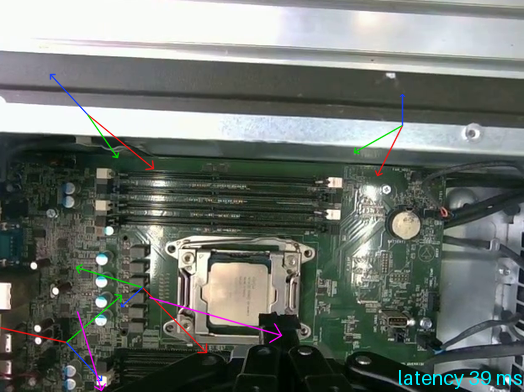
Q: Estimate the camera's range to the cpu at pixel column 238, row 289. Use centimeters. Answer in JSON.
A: {"answer_cm": 22.5}
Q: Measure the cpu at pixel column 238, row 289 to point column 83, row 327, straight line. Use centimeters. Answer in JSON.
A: {"answer_cm": 11.4}
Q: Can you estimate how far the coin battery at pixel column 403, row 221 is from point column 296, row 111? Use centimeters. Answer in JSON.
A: {"answer_cm": 17.9}
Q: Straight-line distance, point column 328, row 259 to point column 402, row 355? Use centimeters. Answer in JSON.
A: {"answer_cm": 9.1}
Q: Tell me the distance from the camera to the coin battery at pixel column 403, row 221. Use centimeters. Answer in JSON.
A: {"answer_cm": 23.1}
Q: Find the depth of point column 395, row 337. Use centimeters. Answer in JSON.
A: {"answer_cm": 23.6}
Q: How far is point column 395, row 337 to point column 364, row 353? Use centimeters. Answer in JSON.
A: {"answer_cm": 14.7}
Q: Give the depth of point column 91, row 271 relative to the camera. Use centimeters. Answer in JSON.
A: {"answer_cm": 22.9}
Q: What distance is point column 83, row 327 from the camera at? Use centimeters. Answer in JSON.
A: {"answer_cm": 23.0}
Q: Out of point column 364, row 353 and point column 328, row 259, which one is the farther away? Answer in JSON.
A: {"answer": "point column 328, row 259"}
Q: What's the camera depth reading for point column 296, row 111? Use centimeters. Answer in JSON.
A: {"answer_cm": 8.2}
